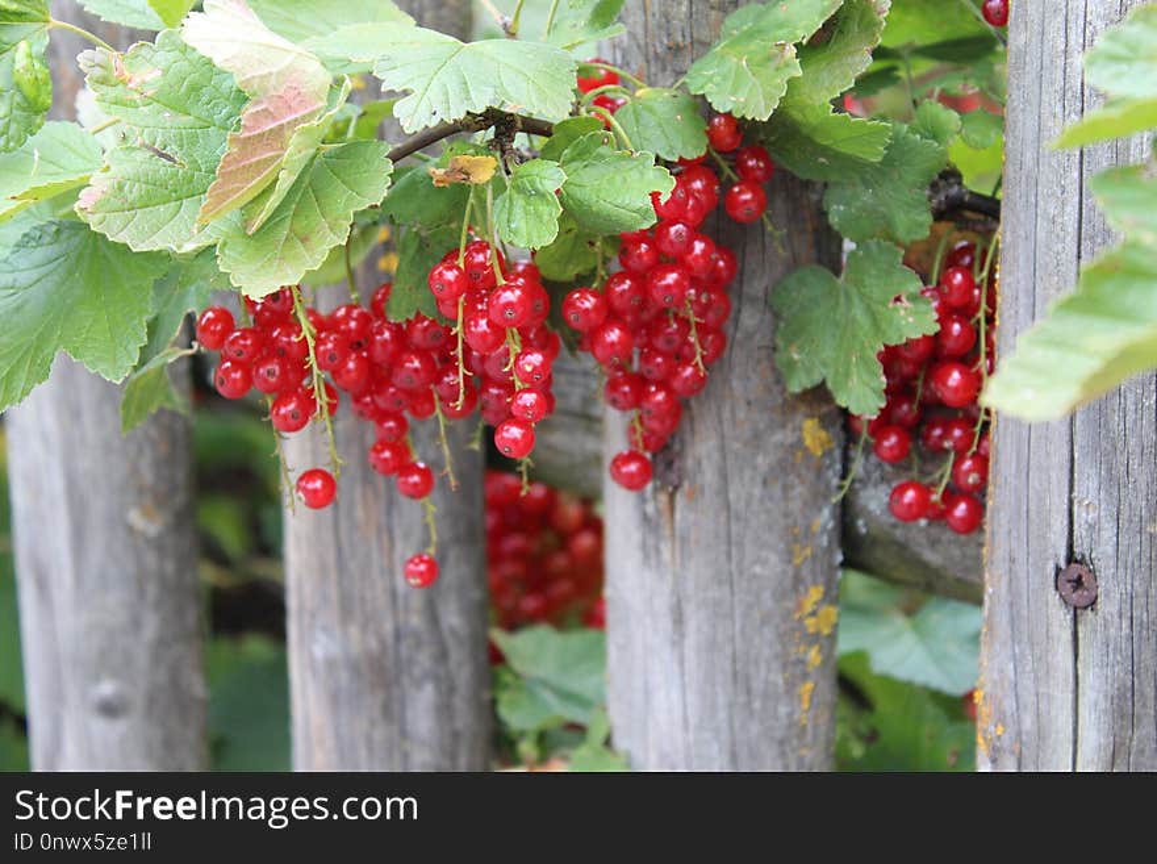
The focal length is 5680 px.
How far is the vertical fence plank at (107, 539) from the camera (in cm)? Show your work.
Opposite edges: (64, 355), (98, 772)
Real span ≈ 10.8 cm
Span in the image = sqrt((98 - 64)^2 + (772 - 355)^2) = 418 px
Distance = focal length * real span / span in the image = 5680 * 10.8 / 418 = 146.8 cm
